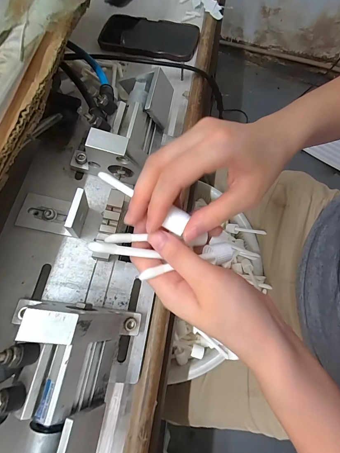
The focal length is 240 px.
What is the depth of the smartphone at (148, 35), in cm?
42.5
